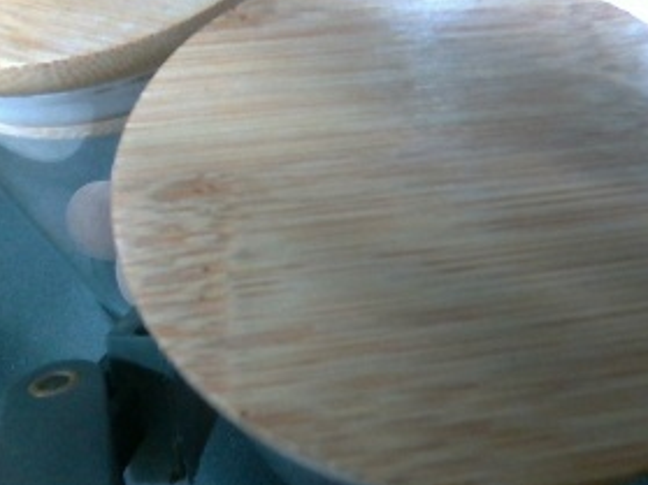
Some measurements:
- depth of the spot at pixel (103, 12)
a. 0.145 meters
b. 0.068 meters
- b
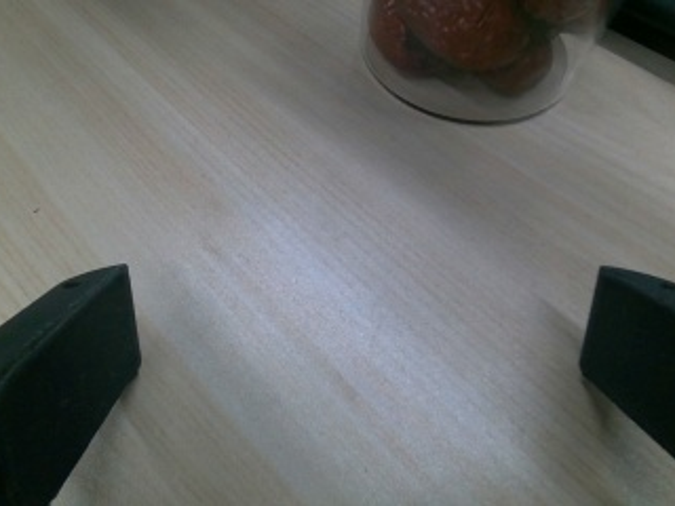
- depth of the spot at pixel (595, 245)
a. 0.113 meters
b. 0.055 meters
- a
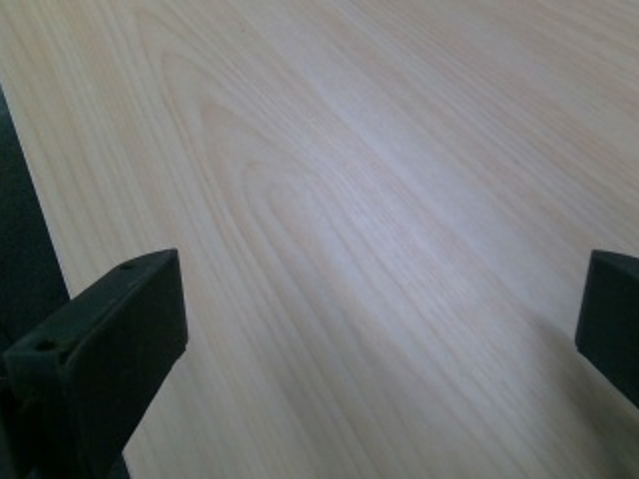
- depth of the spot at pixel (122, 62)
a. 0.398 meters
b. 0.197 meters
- b
